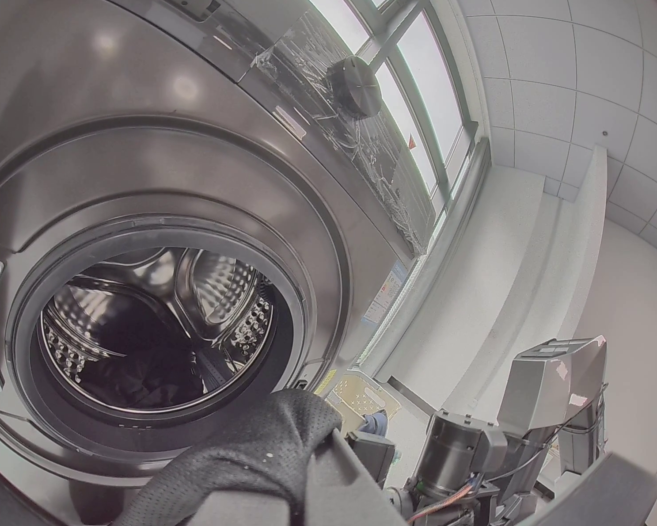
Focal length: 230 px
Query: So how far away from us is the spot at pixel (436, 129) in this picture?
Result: Close to 1.76 metres.
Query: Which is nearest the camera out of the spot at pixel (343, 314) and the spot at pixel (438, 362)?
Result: That's the spot at pixel (343, 314).
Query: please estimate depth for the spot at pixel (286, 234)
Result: 0.21 metres.
